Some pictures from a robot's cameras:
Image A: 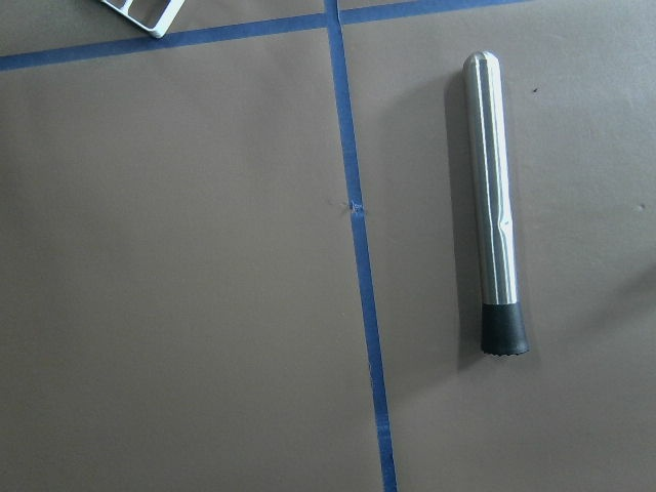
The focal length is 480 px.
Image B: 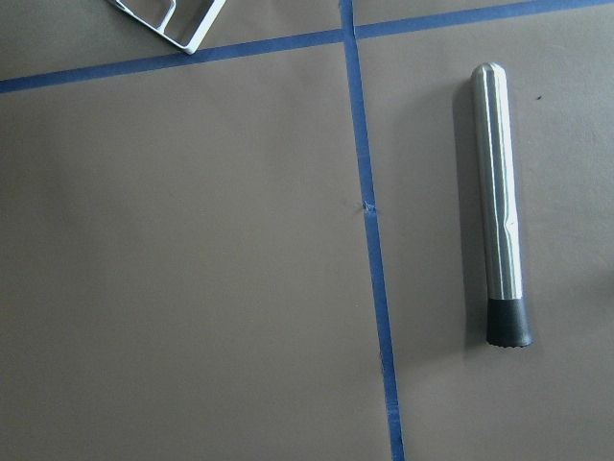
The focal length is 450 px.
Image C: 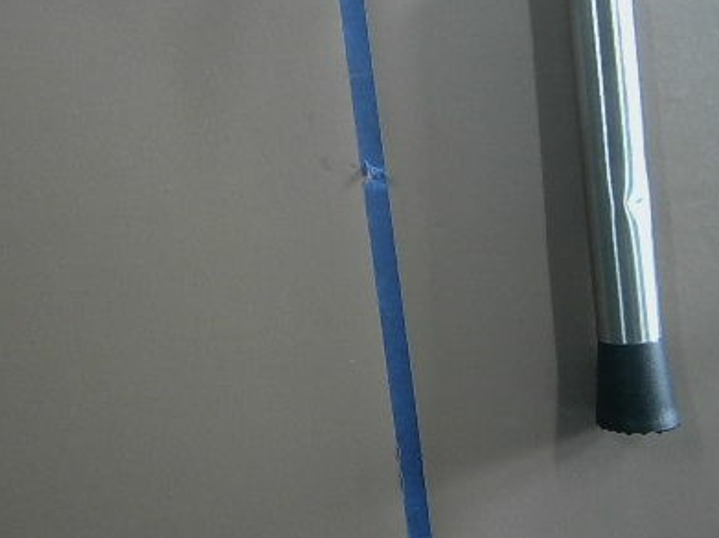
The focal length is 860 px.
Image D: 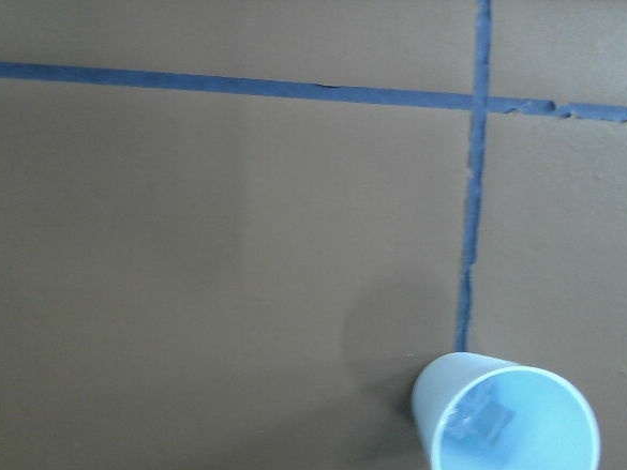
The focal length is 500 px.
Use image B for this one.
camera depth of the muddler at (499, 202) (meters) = 0.327
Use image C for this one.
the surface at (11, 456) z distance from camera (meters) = 0.359
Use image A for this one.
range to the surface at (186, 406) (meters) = 0.356
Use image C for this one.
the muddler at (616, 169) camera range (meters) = 0.336
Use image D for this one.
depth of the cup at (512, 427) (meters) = 0.282
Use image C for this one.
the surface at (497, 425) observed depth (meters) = 0.366
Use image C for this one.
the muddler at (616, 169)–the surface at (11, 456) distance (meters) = 0.274
